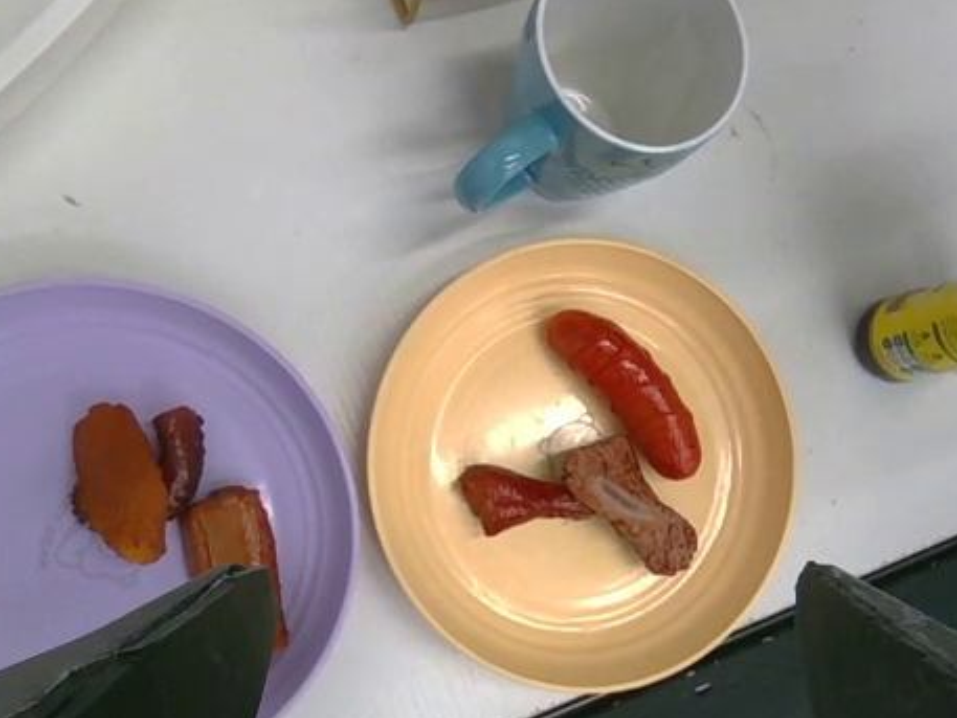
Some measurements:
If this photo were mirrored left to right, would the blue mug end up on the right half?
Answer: no
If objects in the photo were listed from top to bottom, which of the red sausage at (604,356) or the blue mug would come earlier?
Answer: the blue mug
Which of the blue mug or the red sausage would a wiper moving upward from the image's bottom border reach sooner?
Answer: the red sausage
